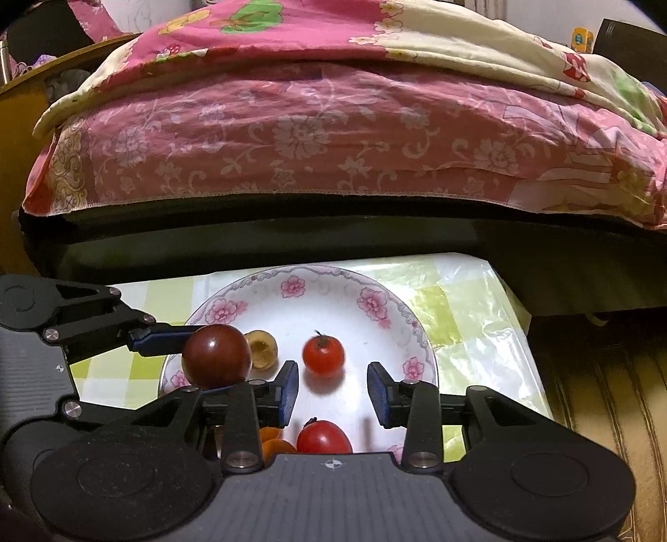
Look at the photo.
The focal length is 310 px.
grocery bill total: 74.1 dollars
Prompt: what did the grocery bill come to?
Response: the grocery bill came to 74.1 dollars.

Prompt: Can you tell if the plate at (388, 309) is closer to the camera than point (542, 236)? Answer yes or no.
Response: Yes.

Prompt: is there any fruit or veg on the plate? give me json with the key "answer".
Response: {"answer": "yes"}

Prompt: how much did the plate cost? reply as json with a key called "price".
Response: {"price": "can't tell from the photo"}

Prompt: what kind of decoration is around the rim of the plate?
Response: the rim has pink flowers and a purplish patterned border.

